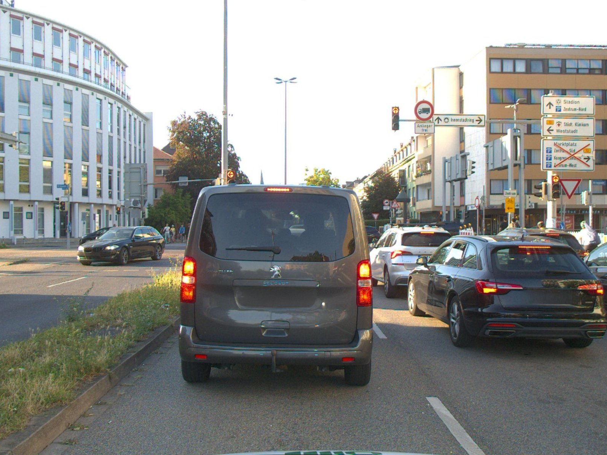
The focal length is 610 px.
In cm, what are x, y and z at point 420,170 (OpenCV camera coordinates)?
(1349, -626, 7065)

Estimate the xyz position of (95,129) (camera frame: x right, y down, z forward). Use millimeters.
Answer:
(-22653, -10118, 66546)

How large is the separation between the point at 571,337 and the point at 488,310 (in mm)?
1464

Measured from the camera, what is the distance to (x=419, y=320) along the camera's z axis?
10318 mm

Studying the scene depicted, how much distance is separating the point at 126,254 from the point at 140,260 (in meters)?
2.79

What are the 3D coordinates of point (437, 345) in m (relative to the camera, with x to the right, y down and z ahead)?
(1.78, 1.49, 8.12)

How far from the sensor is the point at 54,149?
6127 centimetres

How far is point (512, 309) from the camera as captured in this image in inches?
286

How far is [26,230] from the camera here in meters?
60.3

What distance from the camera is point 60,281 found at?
1761 centimetres

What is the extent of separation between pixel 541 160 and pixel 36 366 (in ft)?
66.4

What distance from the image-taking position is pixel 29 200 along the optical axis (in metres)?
59.2

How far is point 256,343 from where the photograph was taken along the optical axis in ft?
17.8

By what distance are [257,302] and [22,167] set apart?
64.4 metres

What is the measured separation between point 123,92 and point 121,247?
197 feet

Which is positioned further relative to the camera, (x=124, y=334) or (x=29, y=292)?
(x=29, y=292)

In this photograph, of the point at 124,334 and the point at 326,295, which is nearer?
the point at 326,295

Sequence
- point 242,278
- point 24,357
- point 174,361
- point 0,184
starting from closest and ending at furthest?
point 242,278 → point 24,357 → point 174,361 → point 0,184

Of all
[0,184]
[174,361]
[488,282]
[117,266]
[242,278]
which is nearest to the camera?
[242,278]

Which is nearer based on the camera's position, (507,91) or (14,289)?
(14,289)

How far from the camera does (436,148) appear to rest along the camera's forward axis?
220 ft

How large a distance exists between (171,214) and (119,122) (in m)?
12.7

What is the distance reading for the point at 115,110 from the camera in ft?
233
